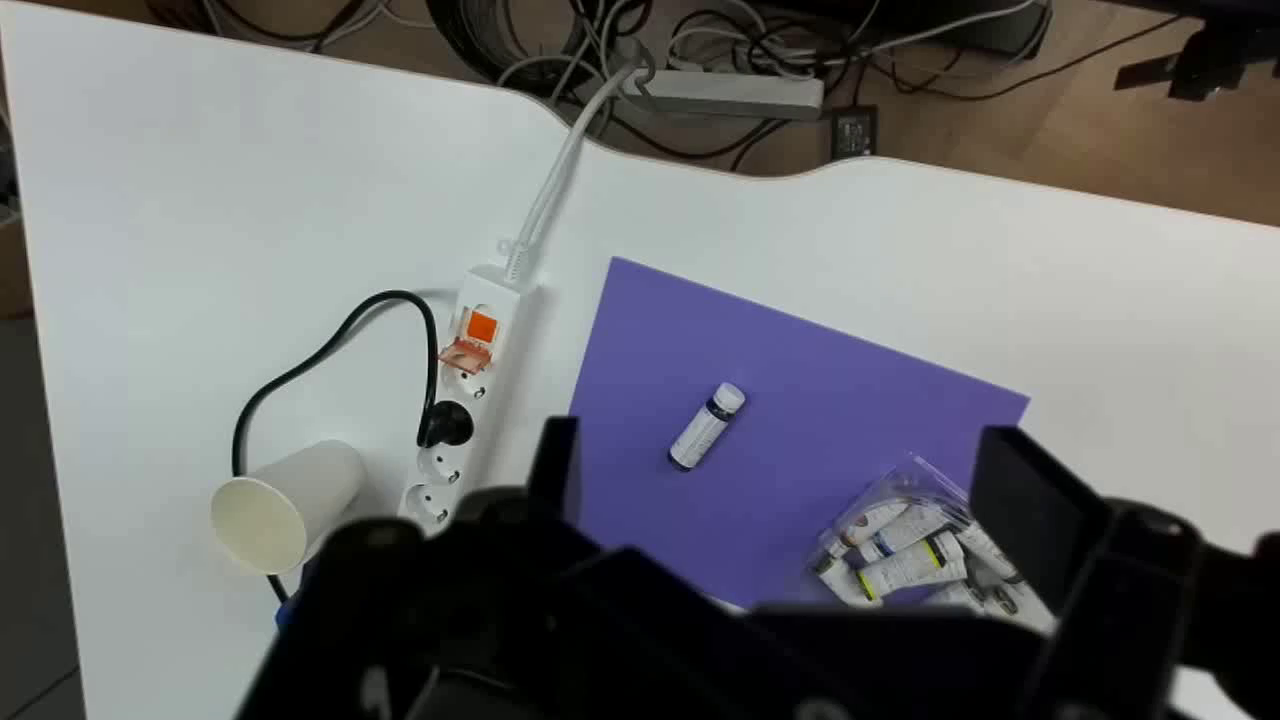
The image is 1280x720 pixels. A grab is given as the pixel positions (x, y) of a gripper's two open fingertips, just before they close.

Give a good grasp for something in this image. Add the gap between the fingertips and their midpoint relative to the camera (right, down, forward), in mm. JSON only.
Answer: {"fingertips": [[684, 406], [729, 438]], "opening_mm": 45, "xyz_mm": [51, 47, 594]}

